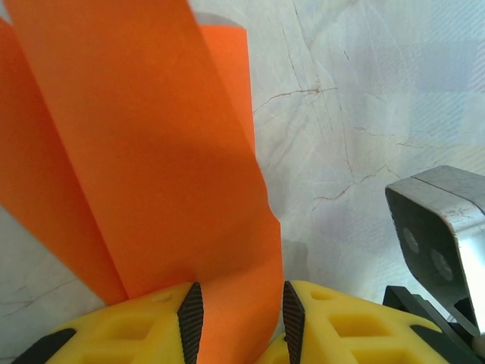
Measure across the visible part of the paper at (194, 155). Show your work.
Real size ≈ 5.1 cm
Opposite edges: (85, 200), (253, 131)
Size in the image = √((253 − 85)² + (200 − 131)²) = 182 px
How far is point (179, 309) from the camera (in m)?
0.070
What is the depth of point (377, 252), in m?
0.191
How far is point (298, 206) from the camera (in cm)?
12.1
